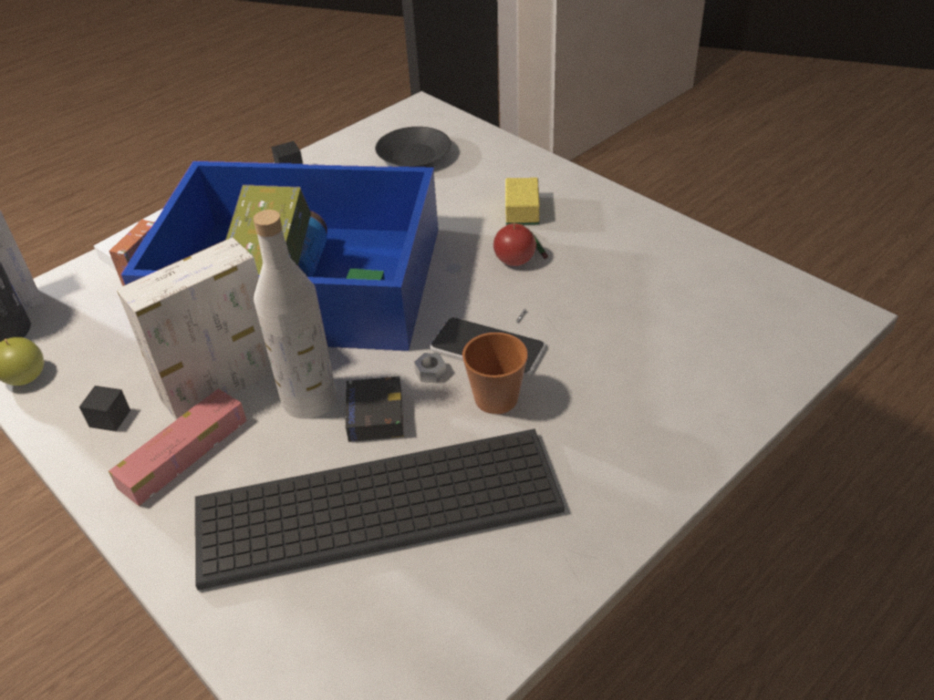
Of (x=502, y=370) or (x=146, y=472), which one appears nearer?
(x=146, y=472)

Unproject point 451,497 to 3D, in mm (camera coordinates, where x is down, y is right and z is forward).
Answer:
(178, -18, 1091)

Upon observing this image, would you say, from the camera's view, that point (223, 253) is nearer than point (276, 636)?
No

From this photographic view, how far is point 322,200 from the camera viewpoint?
149.2 cm

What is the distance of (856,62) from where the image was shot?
10.924ft

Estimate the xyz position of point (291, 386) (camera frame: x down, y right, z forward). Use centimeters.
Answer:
(4.8, -22.8, 117.4)

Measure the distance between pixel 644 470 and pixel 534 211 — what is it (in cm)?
54.1

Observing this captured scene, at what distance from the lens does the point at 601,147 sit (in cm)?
297.5

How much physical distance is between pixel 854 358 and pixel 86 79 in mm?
3202

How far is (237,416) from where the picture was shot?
1197 millimetres

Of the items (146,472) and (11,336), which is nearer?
(146,472)

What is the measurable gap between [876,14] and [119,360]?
297.1 centimetres

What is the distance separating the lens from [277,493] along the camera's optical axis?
1103mm

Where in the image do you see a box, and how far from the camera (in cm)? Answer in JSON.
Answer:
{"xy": [199, 325], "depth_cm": 115.5}

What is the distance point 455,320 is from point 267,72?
2495mm

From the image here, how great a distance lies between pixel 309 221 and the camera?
1.425 m

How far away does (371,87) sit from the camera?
335.0 cm

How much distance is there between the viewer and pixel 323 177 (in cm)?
145.9
